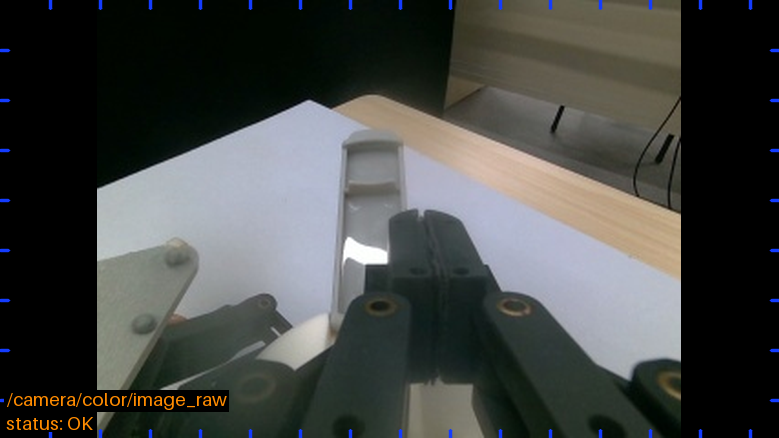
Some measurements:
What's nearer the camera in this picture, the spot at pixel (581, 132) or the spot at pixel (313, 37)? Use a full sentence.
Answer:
In this photo, of the spot at pixel (581, 132) and the spot at pixel (313, 37), the one closer to the camera is the spot at pixel (313, 37).
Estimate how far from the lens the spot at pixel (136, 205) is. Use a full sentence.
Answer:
From the lens, the spot at pixel (136, 205) is about 358 mm away.
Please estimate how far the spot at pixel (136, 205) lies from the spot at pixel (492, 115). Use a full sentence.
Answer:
The distance from the spot at pixel (136, 205) to the spot at pixel (492, 115) is 1705 mm.
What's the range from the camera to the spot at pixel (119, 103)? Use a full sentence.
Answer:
The spot at pixel (119, 103) appears at a camera distance of 630 mm.
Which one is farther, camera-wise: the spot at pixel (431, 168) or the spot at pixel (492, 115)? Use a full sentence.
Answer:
Of the spot at pixel (431, 168) and the spot at pixel (492, 115), the more distant from the viewpoint is the spot at pixel (492, 115).
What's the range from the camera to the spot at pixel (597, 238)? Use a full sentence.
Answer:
The depth of the spot at pixel (597, 238) is 325 mm.
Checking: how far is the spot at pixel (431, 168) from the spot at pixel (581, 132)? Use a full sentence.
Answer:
From the spot at pixel (431, 168) to the spot at pixel (581, 132) it is 1553 mm.
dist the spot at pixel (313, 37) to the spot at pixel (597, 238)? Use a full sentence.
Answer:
Measured point to point, the spot at pixel (313, 37) and the spot at pixel (597, 238) are 744 mm apart.
